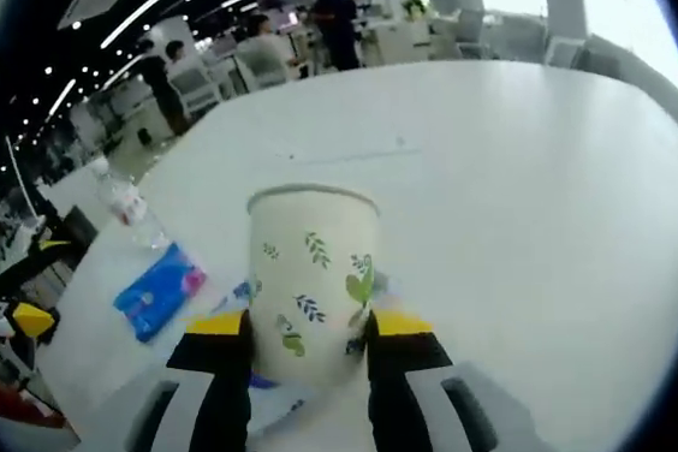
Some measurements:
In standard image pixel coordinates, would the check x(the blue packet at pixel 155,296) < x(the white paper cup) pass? yes
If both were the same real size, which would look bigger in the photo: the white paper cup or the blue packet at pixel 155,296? the white paper cup
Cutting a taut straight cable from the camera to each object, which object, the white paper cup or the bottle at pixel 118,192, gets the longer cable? the bottle
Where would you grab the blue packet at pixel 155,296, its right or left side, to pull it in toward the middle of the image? right
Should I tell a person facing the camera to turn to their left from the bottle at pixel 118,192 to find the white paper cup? yes
